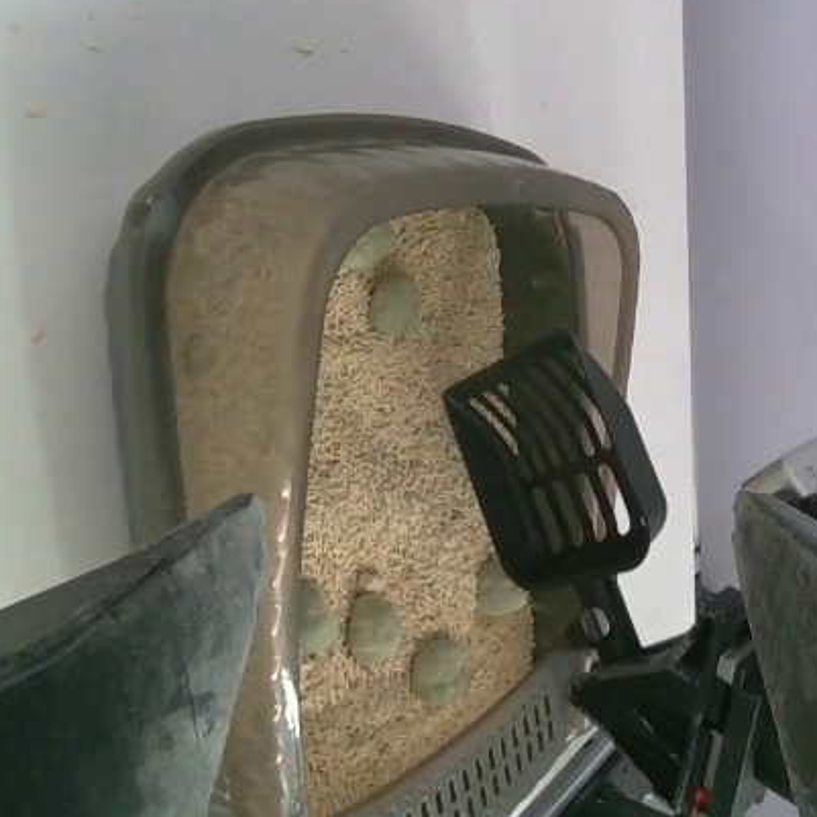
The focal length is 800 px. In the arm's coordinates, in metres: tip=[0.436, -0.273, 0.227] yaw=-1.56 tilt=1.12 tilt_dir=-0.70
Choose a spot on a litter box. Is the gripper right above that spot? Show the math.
Litter box: at (347, 172)
Spot straight below the gripper: (17, 425)
Gap right in the image ≈ 0.065 m
Gap up in the image ≈ 0.082 m
Image right, in the arm's axes = (cos(yaw), sin(yaw)) = (cos(-1.56), sin(-1.56)) = (0.011, -1.000)
Image up, in the arm's axes = (-sin(yaw), cos(yaw)) = (1.000, 0.011)
Move = gap right × image right + gap up × image up = 0.065 × (0.011, -1.000) + 0.082 × (1.000, 0.011) = (0.083, -0.064) m
New position = tip + move = (0.436, -0.273) + (0.083, -0.064) = (0.519, -0.337) m
Length of the move = √(0.083² + (-0.064)²) = 0.105 m
Lined up (within 0.02 m)? 0.105 ≥ 0.02, so no
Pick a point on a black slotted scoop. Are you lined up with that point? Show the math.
Black slotted scoop: at (551, 443)
Spot straight below the gripper: (17, 425)
Gap right in the image ≈ 0.197 m
Gap up in the image ≈ -0.025 m
Image right, in the arm's axes = (cos(yaw), sin(yaw)) = (cos(-1.56), sin(-1.56)) = (0.011, -1.000)
Image up, in the arm's axes = (-sin(yaw), cos(yaw)) = (1.000, 0.011)
Move = gap right × image right + gap up × image up = 0.197 × (0.011, -1.000) + (-0.025) × (1.000, 0.011) = (-0.023, -0.197) m
New position = tip + move = (0.436, -0.273) + (-0.023, -0.197) = (0.413, -0.470) m
Length of the move = √((-0.023)² + (-0.197)²) = 0.198 m
Lined up (within 0.02 m)? 0.198 ≥ 0.02, so no
